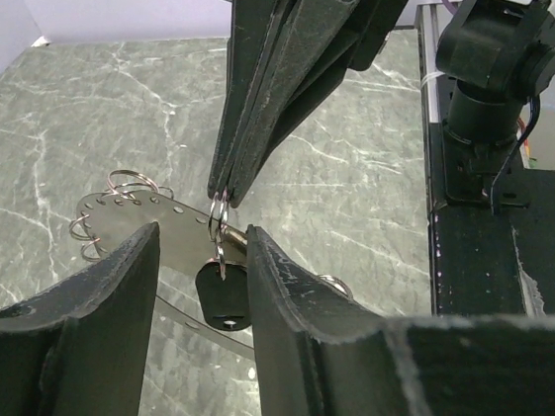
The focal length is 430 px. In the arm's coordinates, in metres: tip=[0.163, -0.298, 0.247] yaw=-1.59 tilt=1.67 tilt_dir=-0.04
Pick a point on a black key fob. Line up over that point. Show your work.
Black key fob: at (223, 294)
Going straight down, the gripper lands at: (215, 263)
Error right in the picture ≈ 0.000 m
Error up in the picture ≈ -0.006 m
Picture right, in the arm's axes = (cos(yaw), sin(yaw)) = (cos(-1.59), sin(-1.59)) = (-0.019, -1.000)
Picture up, in the arm's axes = (-sin(yaw), cos(yaw)) = (1.000, -0.019)
Move = error right × picture right + error up × picture up = 0.000 × (-0.019, -1.000) + (-0.006) × (1.000, -0.019) = (-0.006, 0.000) m
New position = tip + move = (0.163, -0.298) + (-0.006, 0.000) = (0.157, -0.298) m
Length of the move = √((-0.006)² + 0.000²) = 0.006 m
Already lined up (within 0.02 m)? 0.006 < 0.02, so yes
